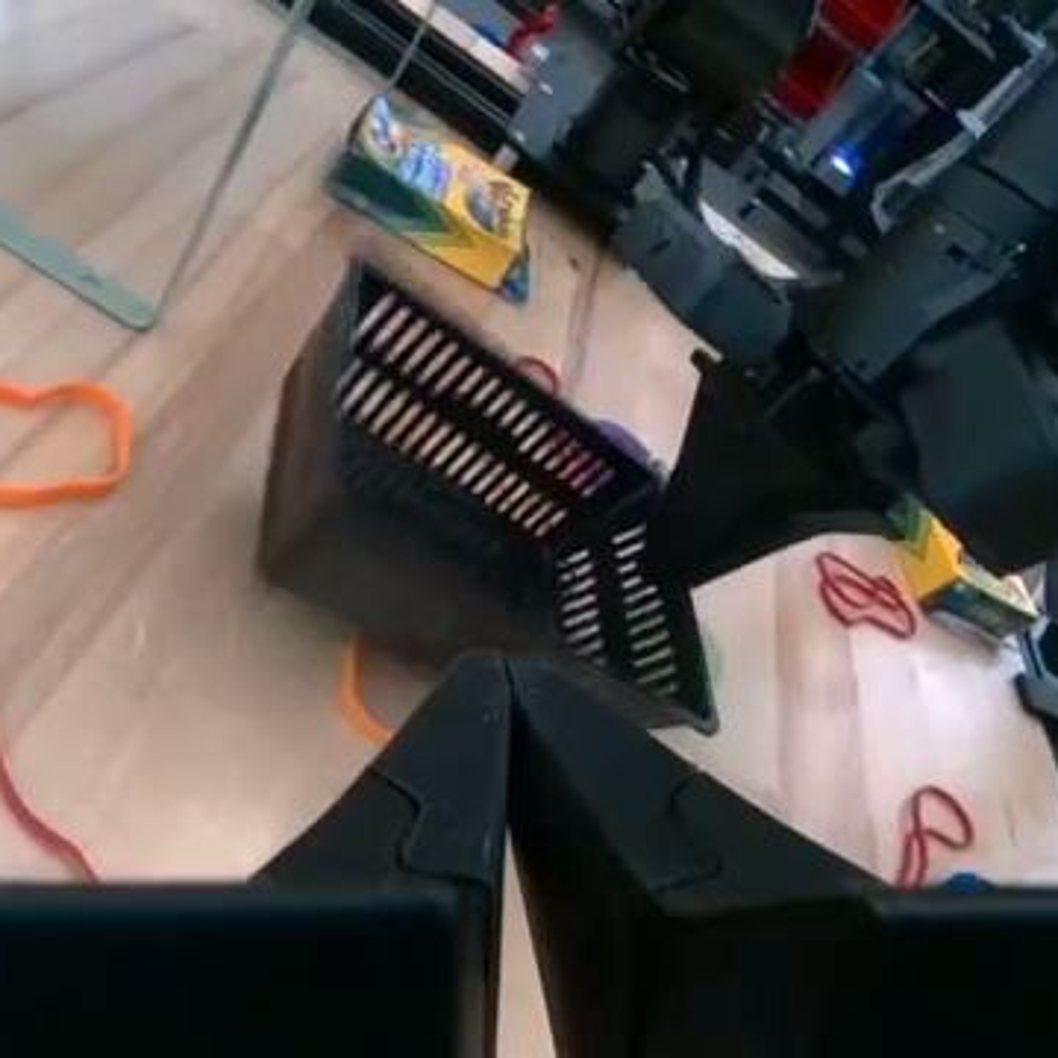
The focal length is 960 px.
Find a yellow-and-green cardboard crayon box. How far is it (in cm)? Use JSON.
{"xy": [415, 177], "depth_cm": 46.3}
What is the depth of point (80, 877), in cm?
21.8
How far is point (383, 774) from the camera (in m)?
0.075
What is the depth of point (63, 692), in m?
0.242
